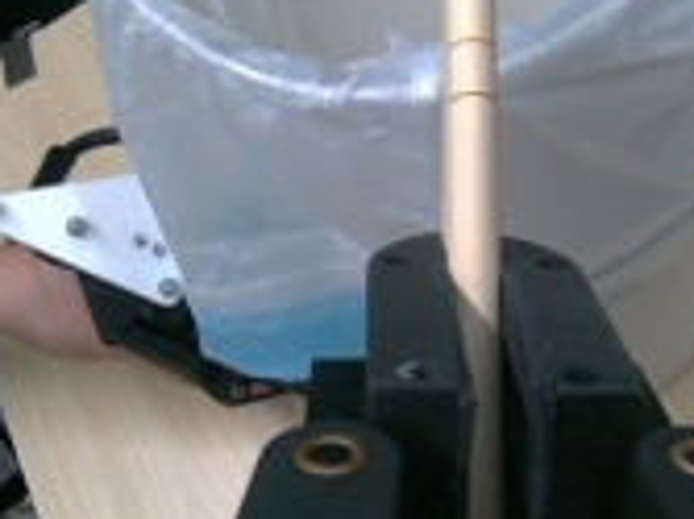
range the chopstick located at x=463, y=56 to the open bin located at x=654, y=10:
6.3 cm
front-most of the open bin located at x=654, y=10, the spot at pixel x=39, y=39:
the open bin located at x=654, y=10
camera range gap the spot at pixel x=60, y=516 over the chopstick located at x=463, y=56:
30.7 cm
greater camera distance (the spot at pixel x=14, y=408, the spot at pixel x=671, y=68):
the spot at pixel x=14, y=408
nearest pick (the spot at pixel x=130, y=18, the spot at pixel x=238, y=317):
the spot at pixel x=130, y=18
